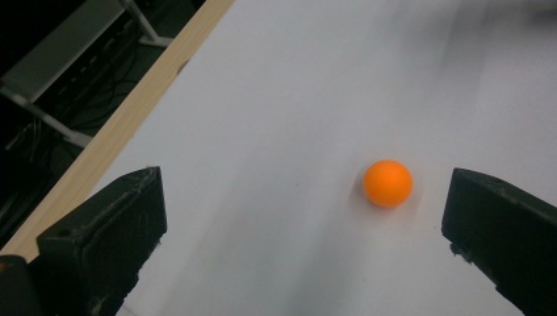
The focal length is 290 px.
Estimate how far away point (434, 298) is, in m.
0.21
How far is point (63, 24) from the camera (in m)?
1.40
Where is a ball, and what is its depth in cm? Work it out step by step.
Pixel: (386, 182)
Opposite edges: (363, 183), (413, 183)
Apparent span = 413 - 363 = 50 px
True span ≈ 3.9 cm
Depth = focal length × true span / apparent span = 290 × 3.9 / 50 = 22.6 cm
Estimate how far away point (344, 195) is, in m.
0.27
